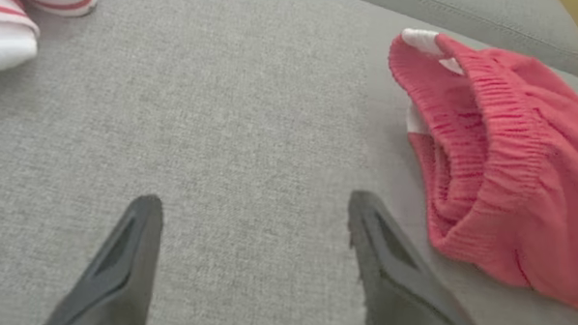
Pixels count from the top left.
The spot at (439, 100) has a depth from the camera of 20.5cm.
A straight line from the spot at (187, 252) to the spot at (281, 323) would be 4.0cm long.
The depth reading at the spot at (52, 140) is 17.0cm.
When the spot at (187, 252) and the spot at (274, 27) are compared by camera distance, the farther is the spot at (274, 27).
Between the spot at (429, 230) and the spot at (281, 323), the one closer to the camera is the spot at (281, 323).
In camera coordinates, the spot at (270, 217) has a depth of 18.2cm.
